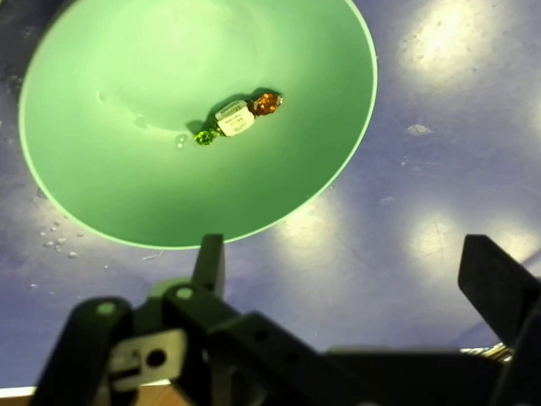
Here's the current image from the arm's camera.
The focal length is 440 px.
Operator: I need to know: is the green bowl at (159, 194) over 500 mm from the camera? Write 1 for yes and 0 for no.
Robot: 0
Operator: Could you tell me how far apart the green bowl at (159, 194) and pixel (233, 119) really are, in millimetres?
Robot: approx. 66 mm
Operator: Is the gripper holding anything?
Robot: No, nothing can be seen between its fingers.
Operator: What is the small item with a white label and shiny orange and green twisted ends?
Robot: A wrapped candy
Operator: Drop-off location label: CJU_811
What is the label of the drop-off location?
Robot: The drop-off location label is CJU_811.
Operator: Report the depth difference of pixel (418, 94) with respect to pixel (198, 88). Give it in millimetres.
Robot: approx. 68 mm
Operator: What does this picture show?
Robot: A black gripper is above a shiny blue-purple surface, near a green bowl with a wrapped candy inside.
